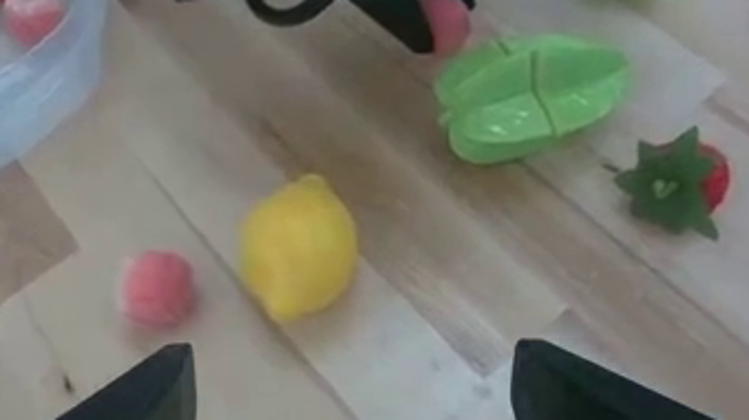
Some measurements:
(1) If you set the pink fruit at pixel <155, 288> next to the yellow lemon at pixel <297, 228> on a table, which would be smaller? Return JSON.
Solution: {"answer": "pink fruit"}
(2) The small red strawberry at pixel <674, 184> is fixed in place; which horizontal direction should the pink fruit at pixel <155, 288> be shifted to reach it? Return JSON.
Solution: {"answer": "right"}
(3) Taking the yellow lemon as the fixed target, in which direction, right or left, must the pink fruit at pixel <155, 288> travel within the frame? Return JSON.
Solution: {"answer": "right"}
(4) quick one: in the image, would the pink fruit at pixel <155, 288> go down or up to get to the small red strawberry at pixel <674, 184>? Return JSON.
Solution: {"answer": "up"}
